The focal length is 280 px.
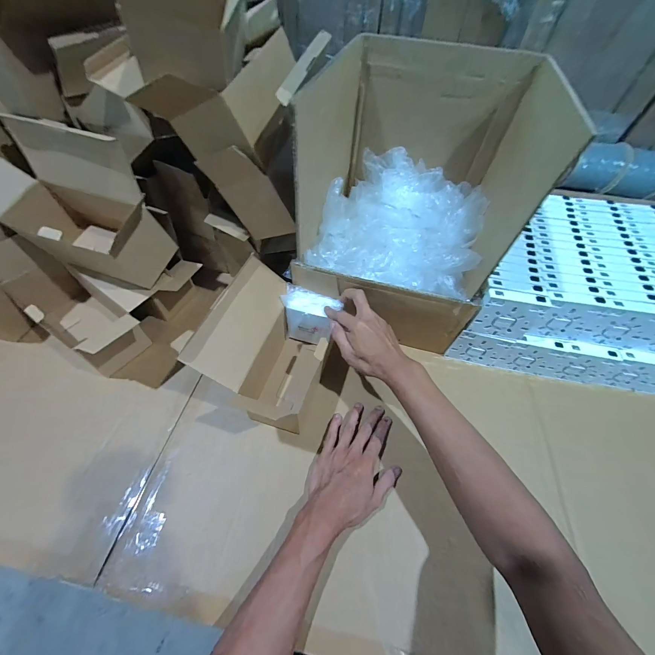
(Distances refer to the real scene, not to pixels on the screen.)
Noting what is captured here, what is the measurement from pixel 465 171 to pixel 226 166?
1.500 feet

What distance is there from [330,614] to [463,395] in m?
0.37

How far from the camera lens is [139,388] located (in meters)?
0.49

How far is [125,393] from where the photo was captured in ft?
1.61

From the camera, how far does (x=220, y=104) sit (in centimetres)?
32.1

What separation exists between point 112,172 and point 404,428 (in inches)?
22.43

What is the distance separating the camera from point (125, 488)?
0.40 metres

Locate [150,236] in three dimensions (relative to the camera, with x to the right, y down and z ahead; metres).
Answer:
(-0.364, -0.187, 0.588)

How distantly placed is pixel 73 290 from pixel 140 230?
0.603 ft

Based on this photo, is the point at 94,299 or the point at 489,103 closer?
the point at 489,103

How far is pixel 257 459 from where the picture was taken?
44.0 centimetres

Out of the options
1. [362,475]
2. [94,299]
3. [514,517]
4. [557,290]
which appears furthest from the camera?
[94,299]

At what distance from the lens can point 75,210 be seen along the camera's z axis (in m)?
0.53

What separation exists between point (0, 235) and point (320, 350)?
0.56 meters

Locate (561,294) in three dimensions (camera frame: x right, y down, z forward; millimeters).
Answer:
(355, -51, 432)

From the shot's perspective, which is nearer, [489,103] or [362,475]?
[362,475]

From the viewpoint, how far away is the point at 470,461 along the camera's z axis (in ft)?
1.07

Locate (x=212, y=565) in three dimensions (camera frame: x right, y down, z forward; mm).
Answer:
(-146, 301, 359)

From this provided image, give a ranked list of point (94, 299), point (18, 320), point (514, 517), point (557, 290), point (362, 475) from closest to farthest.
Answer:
point (514, 517), point (362, 475), point (557, 290), point (18, 320), point (94, 299)

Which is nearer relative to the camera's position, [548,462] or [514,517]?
[514,517]

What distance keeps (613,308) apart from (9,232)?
0.96 m

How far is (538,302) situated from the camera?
414mm

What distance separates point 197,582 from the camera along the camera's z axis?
13.68 inches
